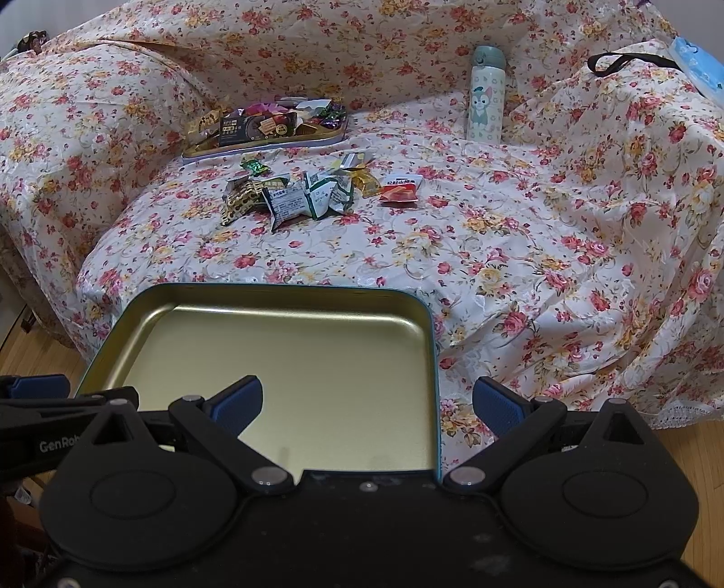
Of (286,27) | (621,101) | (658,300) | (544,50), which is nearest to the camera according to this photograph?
(658,300)

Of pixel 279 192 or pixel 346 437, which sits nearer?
pixel 346 437

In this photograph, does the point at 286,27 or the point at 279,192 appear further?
the point at 286,27

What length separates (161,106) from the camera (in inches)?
19.10

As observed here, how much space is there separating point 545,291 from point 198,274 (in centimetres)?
35.3

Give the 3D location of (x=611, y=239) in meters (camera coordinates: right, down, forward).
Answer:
(0.274, -0.065, 0.310)

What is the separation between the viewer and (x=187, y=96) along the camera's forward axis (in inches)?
21.35

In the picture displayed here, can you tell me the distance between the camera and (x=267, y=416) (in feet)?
0.818

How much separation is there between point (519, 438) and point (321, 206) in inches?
13.94

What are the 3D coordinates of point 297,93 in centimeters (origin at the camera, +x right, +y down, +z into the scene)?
(-15.8, -43.2, 61.5)

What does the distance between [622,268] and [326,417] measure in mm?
337

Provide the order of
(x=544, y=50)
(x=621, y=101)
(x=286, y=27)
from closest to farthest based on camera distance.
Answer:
(x=621, y=101) → (x=544, y=50) → (x=286, y=27)

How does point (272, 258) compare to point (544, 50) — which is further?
point (544, 50)

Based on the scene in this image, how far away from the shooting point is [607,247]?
1.037 feet

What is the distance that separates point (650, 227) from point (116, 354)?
55.5 centimetres

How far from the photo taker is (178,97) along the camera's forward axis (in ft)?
1.714

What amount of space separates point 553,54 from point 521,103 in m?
0.126

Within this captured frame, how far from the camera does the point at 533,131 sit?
493 millimetres

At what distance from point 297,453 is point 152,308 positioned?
0.237 meters

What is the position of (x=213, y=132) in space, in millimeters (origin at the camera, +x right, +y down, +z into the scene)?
(-289, -300, 518)

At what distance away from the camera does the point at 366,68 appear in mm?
551

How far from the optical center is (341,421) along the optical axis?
24.7 centimetres

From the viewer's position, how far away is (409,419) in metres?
0.245
